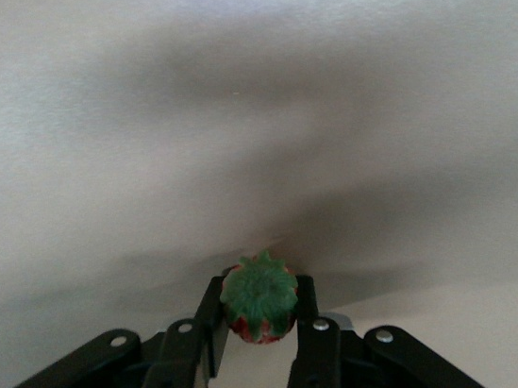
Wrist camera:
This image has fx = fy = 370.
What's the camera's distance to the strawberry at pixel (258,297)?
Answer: Around 13.0 cm.
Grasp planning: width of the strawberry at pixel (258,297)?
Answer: It's about 2.7 cm across.
